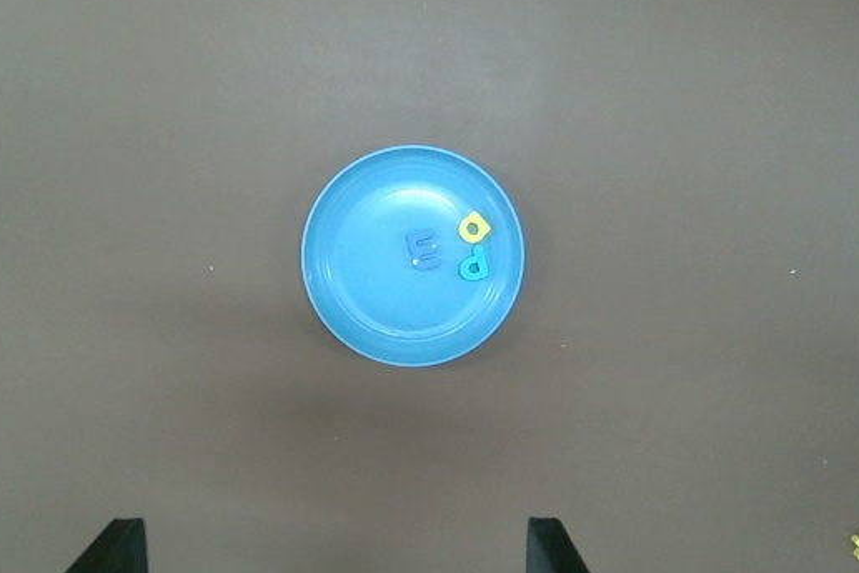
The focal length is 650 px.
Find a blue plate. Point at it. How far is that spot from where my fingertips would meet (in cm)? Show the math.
Where the fingertips would meet: at (339, 532), depth: about 16.4 cm
Blue plate: at (375, 298), depth: about 60.0 cm
Forward = object depth - fingertip depth = 60.0 - 16.4 = 43.6 cm
Right of the fingertips: about 0.6 cm
Down from the fingertips: about -5.3 cm
Total distance = sqrt(forward^2 + right^2 + down^2) = sqrt(43.6^2 + 0.6^2 + (-5.3)^2) = 43.9 cm
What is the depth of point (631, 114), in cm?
57.1
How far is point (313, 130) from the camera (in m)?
0.583
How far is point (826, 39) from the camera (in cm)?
55.5
